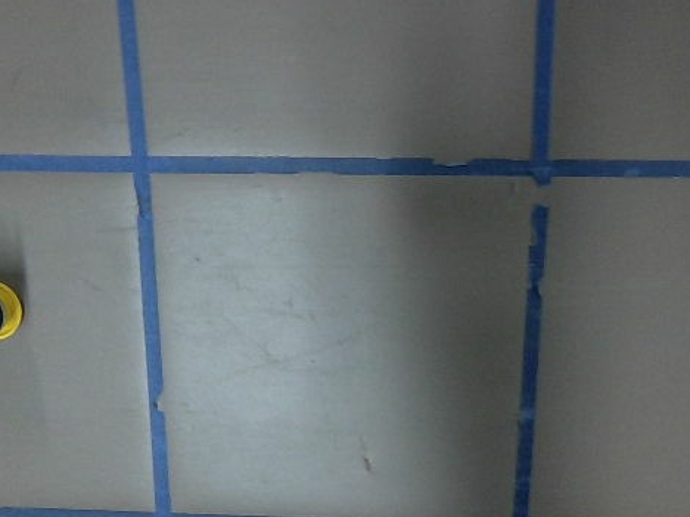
Prompt: the depth at the surface at (308,15)? Answer in a sentence.
Response: The camera sees the surface at (308,15) at a depth of 39.1cm.

Prompt: the depth at the surface at (689,50)? Answer in a sentence.
Response: The camera sees the surface at (689,50) at a depth of 38.8cm.

Prompt: the depth at the surface at (611,19)? Answer in a sentence.
Response: The camera sees the surface at (611,19) at a depth of 38.6cm.

Prompt: the depth at the surface at (298,391)? Answer in a sentence.
Response: The camera sees the surface at (298,391) at a depth of 43.9cm.

